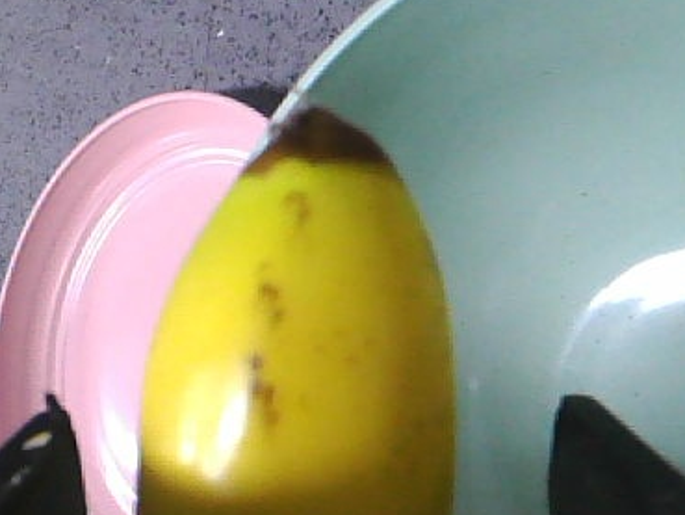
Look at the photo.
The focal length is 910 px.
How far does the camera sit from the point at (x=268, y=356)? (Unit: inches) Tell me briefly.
Around 4.4 in.
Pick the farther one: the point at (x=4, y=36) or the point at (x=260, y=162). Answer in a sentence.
The point at (x=4, y=36) sits farther back.
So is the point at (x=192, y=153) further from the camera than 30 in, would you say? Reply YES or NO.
NO
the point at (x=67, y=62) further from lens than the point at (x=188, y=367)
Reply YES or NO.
YES
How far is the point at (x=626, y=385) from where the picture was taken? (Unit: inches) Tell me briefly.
Around 9.5 in.
